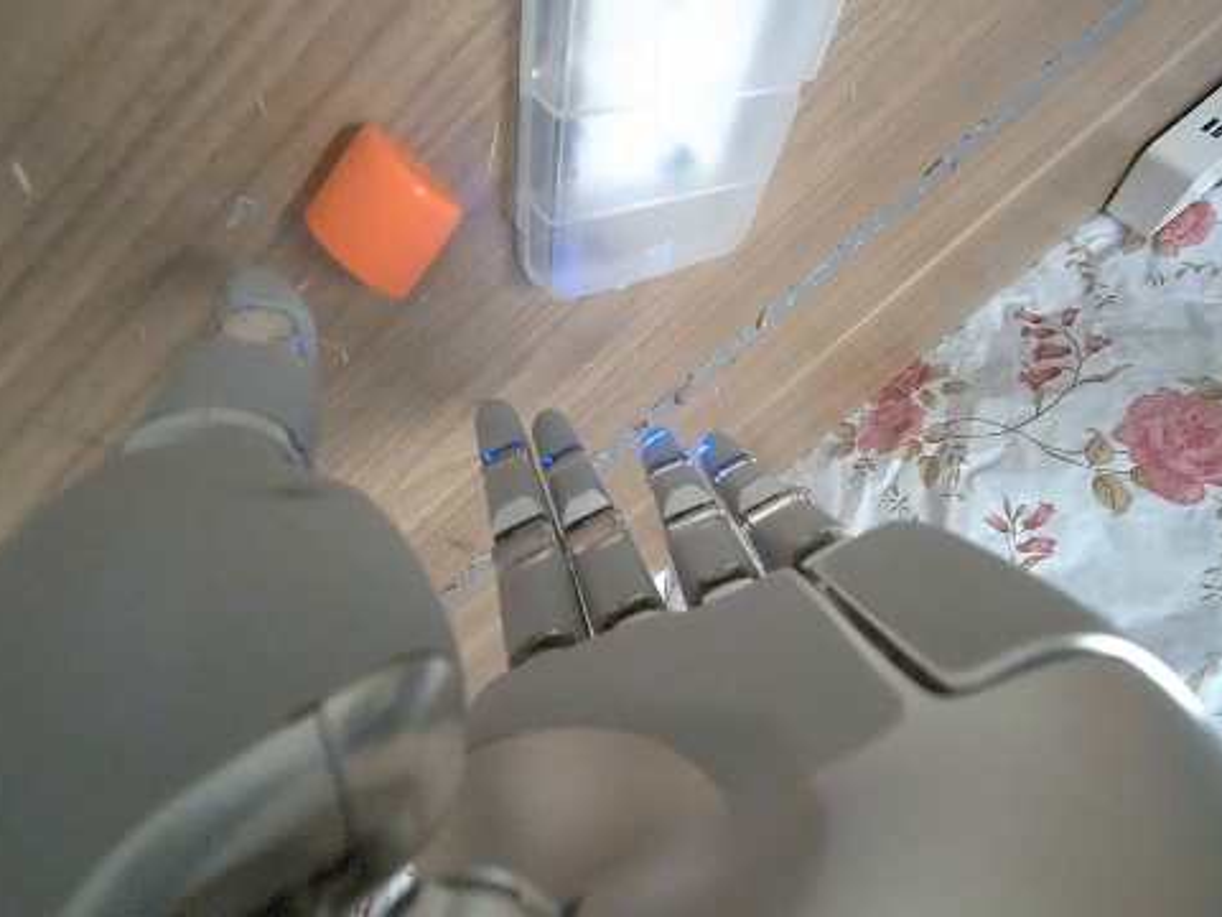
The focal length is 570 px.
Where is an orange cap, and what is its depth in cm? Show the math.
Position in the image: (383, 215)
Edges: (344, 264), (421, 162)
Size in the image = sqrt((421 - 344)^2 + (264 - 162)^2) = 128 px
True size: about 2.7 cm
Depth = focal length * true size / size in the image = 570 * 2.7 / 128 = 12.0 cm
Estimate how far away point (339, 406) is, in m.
0.188
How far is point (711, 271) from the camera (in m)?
0.250
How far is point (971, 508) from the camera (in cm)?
45.6
